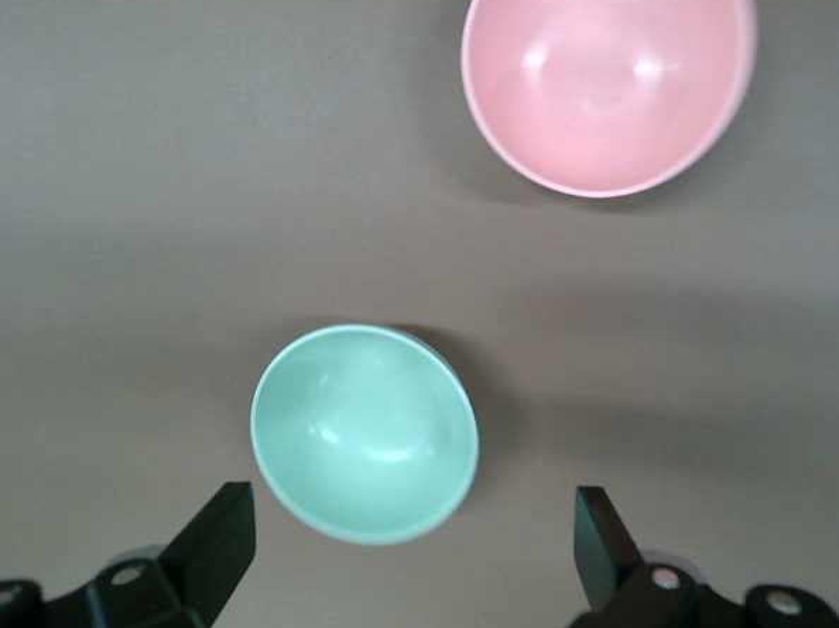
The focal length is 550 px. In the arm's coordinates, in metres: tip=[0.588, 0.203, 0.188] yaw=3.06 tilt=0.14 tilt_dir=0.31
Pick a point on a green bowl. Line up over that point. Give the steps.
Green bowl: pixel (365, 426)
Where the gripper would land: (474, 341)
Offset right in the image ≈ -0.072 m
Offset up in the image ≈ -0.057 m
Image right, in the arm's axes = (cos(yaw), sin(yaw)) = (cos(3.06), sin(3.06)) = (-0.997, 0.082)
Image up, in the arm's axes = (-sin(yaw), cos(yaw)) = (-0.082, -0.997)
Move = offset right · image right + offset up · image up = -0.072 · (-0.997, 0.082) + (-0.057) · (-0.082, -0.997) = (0.076, 0.051) m
New position = tip + move = (0.588, 0.203) + (0.076, 0.051) = (0.664, 0.254) m
Length of the move = √(0.076² + 0.051²) = 0.092 m
Lined up already (within 0.02 m)? 0.092 ≥ 0.02, so no
